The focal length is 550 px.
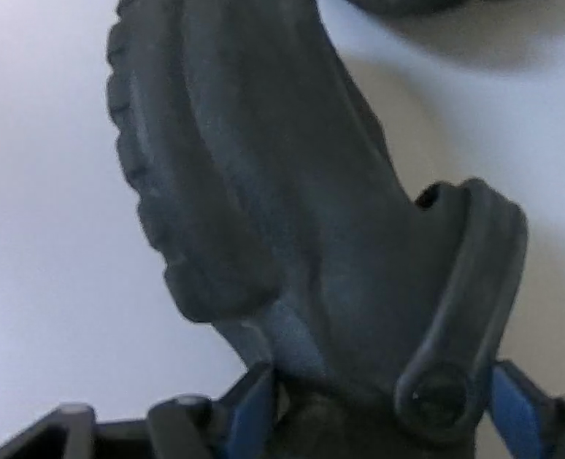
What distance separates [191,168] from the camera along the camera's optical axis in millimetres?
131

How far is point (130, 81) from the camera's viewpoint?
0.137 metres

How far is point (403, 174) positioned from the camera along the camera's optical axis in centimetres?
27.3

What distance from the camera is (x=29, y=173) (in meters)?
0.250

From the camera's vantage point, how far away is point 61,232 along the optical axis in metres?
0.246

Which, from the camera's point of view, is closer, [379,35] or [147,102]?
[147,102]

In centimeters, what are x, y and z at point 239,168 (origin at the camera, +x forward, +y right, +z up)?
(13.1, -1.1, 1.5)

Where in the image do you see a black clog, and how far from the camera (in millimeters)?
(247, 139), 131 millimeters

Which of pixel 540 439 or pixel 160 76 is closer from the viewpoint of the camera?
pixel 540 439

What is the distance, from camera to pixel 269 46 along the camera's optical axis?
138 millimetres

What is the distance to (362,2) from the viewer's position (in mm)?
249

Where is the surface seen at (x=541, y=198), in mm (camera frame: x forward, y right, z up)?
(281, 146, 18)

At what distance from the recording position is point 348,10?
0.292 m

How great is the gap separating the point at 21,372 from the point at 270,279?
0.165 meters

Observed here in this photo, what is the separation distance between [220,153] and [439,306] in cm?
6.6

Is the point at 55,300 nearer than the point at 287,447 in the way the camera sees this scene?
No

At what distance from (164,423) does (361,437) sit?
5.2cm

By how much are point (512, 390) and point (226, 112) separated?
0.312ft
